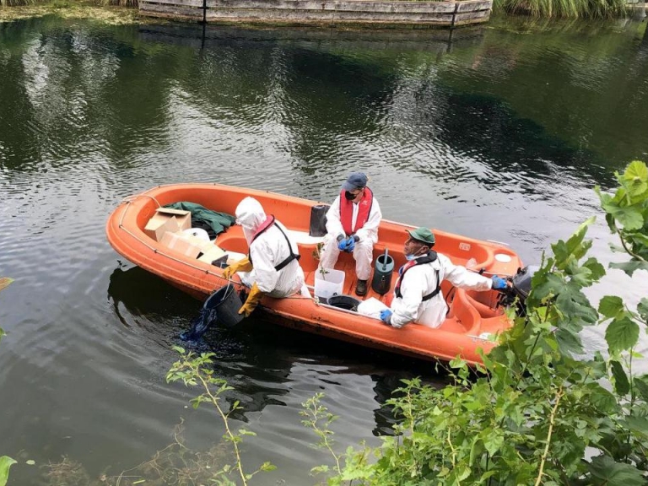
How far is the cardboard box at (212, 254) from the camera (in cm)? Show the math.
Edge pixels: (204, 245), (222, 258)
Real span ≈ 28.6 cm
Span in pixels = sqrt((222 - 204)^2 + (258 - 245)^2) = 22 px
Focal length ≈ 570 px
Depth = focal length * real span / span in pixels = 570 * 28.6 / 22 = 741.0 cm
